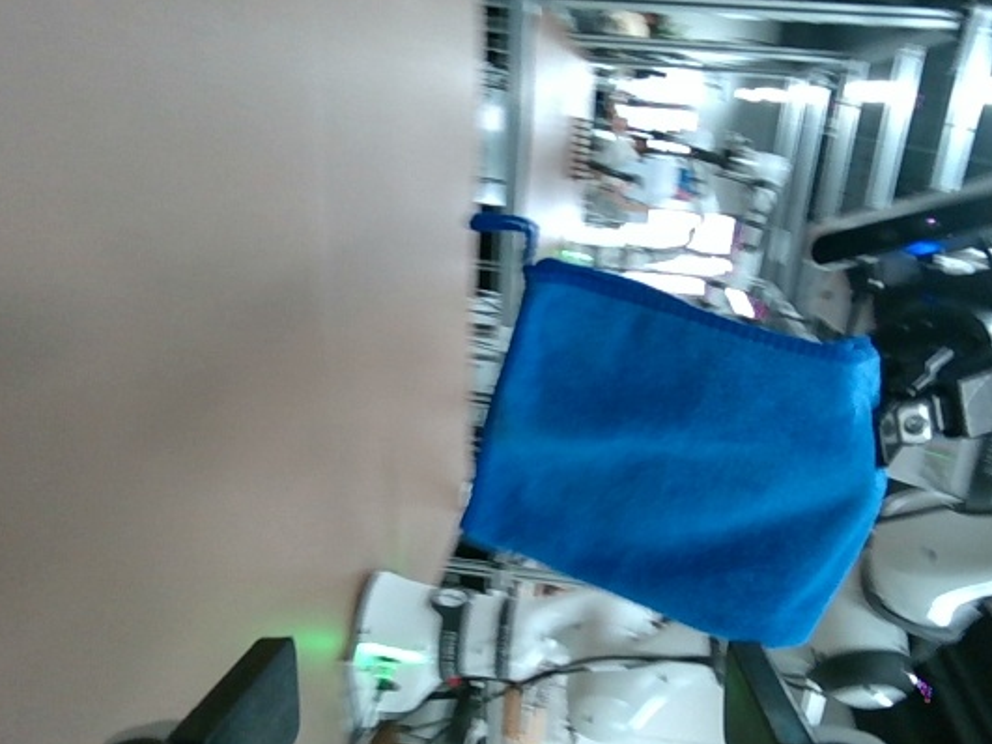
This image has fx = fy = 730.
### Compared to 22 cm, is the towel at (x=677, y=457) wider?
No

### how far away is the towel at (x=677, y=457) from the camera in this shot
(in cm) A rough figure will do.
Around 26 cm

